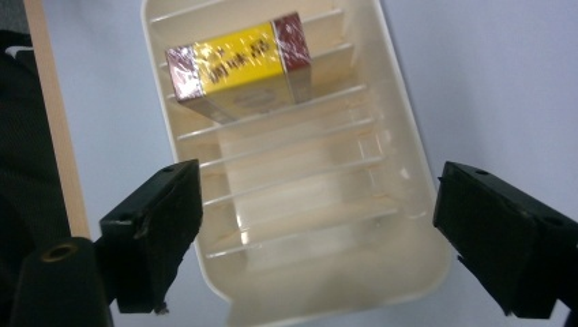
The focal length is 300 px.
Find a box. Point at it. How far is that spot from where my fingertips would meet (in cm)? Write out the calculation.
Where the fingertips would meet: at (311, 180), depth ≈ 11.2 cm
Box: at (239, 71), depth ≈ 11.9 cm
Forward = object depth - fingertip depth = 11.9 - 11.2 = 0.7 cm
Right of the fingertips ≈ -2.9 cm
Down from the fingertips ≈ -4.3 cm
Straight-line distance = √(forward² + right² + down²) = √(0.7² + (-2.9)² + (-4.3)²) = 5.2 cm
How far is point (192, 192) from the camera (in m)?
0.088
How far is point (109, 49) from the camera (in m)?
0.263
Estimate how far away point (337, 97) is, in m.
0.186
